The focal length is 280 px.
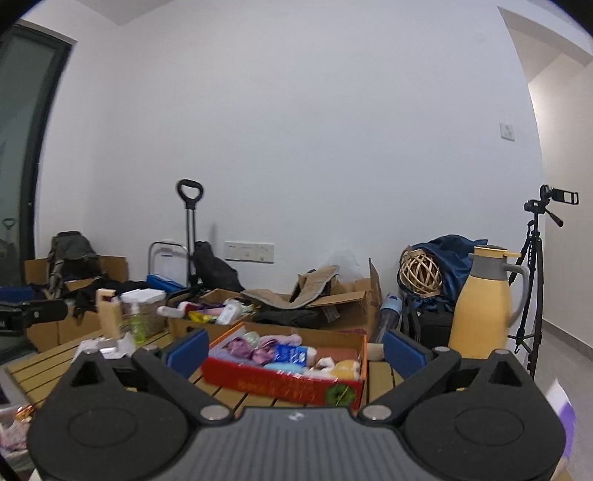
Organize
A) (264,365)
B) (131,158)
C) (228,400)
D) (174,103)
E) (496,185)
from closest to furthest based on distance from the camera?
(228,400)
(264,365)
(496,185)
(174,103)
(131,158)

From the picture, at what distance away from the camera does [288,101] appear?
3.800 feet

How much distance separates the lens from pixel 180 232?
1.37 meters

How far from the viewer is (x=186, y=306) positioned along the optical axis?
30.17 inches

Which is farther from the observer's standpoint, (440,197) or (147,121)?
(147,121)

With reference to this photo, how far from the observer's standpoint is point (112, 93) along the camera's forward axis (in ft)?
4.48

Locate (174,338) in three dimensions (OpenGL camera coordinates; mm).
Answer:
(-357, -207, -730)

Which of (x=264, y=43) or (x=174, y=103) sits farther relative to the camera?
(x=174, y=103)

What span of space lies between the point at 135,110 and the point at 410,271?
72.74 inches

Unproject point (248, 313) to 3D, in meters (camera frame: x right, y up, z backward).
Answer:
(-0.146, -0.138, -0.799)

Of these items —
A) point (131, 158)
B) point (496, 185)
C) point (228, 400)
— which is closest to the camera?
point (228, 400)

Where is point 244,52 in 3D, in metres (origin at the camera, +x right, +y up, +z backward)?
(-0.292, 1.193, -1.164)

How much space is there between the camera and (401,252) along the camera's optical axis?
1.13 m

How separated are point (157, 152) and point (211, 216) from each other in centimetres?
55.6

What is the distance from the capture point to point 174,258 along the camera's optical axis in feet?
4.56

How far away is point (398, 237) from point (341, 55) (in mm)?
960

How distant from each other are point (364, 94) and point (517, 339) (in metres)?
1.26

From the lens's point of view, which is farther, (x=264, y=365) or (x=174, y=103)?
(x=174, y=103)

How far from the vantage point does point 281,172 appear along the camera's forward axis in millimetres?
1212

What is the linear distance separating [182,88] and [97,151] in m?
0.81

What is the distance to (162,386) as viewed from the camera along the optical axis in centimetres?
6.3

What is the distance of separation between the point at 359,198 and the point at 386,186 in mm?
130

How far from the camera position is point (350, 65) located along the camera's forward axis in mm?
1065
